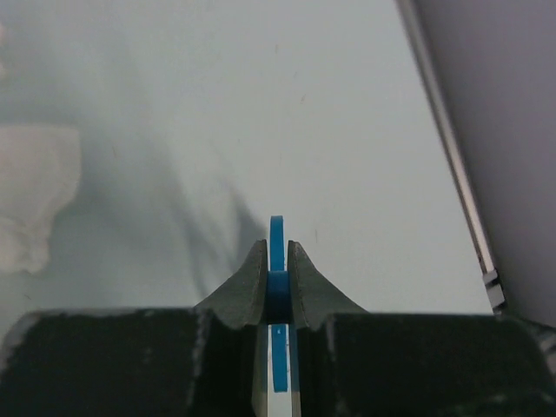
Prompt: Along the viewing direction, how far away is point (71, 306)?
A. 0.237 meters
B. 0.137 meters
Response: A

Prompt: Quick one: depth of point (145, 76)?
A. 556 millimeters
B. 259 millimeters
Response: B

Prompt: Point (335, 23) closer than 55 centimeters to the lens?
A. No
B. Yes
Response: B

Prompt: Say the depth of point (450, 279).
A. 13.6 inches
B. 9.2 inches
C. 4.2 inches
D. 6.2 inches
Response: A

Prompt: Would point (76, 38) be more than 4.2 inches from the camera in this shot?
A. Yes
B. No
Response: A

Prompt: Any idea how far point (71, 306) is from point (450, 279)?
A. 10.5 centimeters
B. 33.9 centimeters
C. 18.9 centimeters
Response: B

